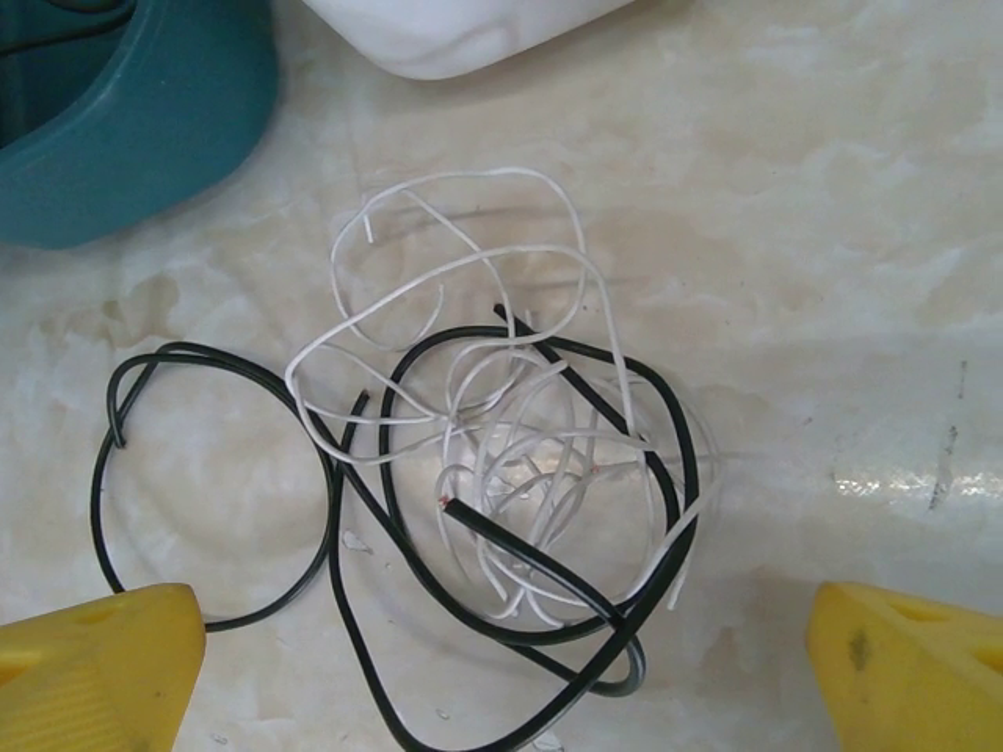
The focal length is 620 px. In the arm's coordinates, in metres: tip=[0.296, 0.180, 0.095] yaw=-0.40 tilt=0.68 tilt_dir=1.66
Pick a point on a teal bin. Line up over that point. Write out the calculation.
Teal bin: at (133, 116)
Going straight down, the gripper lands at: (550, 586)
Gap right in the image ~ -0.122 m
Gap up in the image ~ 0.122 m
Image right, in the arm's axes = (cos(yaw), sin(yaw)) = (cos(-0.40), sin(-0.40)) = (0.921, -0.389)
Image up, in the arm's axes = (-sin(yaw), cos(yaw)) = (0.389, 0.921)
Move = gap right * image right + gap up * image up = -0.122 * (0.921, -0.389) + 0.122 * (0.389, 0.921) = (-0.065, 0.160) m
Target = tip + move = (0.296, 0.180) + (-0.065, 0.160) = (0.231, 0.340) m
Length of the move = sqrt((-0.065)**2 + 0.160**2) = 0.173 m
Lined up already (within 0.02 m)? 0.173 >= 0.02, so no
